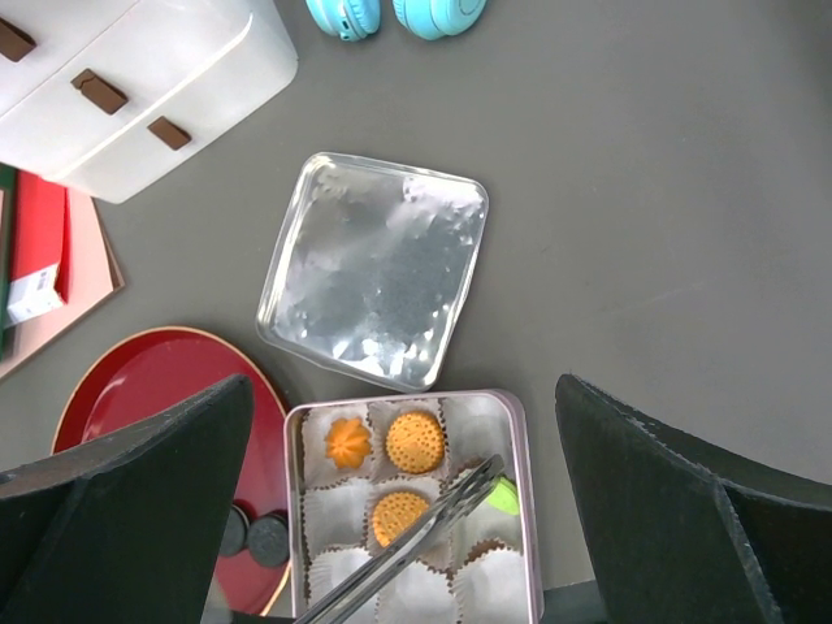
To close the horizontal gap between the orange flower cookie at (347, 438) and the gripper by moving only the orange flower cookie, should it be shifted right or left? Right.
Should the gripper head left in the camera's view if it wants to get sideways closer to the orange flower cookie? Yes.
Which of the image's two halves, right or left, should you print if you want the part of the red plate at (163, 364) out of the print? Right.
